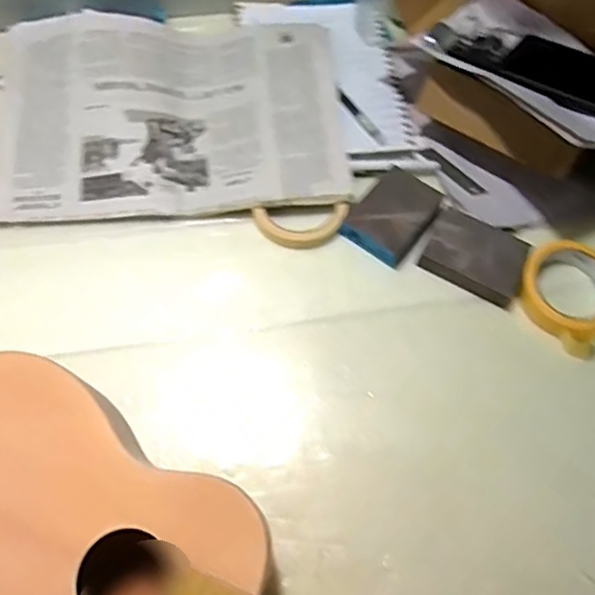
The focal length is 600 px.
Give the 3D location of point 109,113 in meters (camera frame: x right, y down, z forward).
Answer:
(-0.208, -0.204, 0.665)

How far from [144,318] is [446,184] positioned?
1.161 ft

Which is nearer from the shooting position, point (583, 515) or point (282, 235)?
point (583, 515)

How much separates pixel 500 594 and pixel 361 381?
0.684 feet

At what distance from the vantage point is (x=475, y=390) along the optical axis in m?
0.567

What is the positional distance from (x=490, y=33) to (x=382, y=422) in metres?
0.461

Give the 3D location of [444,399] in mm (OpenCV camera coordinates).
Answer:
(138, 96, 563)

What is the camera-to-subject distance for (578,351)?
0.582m

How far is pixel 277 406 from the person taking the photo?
0.559 m

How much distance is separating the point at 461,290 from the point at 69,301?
396mm

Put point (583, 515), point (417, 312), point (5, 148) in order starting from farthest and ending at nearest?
1. point (5, 148)
2. point (417, 312)
3. point (583, 515)

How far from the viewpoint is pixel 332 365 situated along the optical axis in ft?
1.885

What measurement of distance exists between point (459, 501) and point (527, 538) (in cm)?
6.1

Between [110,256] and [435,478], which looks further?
[110,256]

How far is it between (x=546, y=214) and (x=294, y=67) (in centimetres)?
33.2

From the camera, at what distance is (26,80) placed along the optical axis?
27.39 inches

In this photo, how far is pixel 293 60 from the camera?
70.7 centimetres

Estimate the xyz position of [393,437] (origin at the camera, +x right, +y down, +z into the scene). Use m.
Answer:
(0.087, 0.128, 0.547)

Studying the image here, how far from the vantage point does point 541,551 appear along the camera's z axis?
19.80 inches

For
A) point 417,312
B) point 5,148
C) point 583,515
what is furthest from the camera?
point 5,148

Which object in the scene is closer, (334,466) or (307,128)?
(334,466)

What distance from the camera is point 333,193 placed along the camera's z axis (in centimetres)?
63.8

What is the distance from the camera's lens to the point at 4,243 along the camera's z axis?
0.616 m
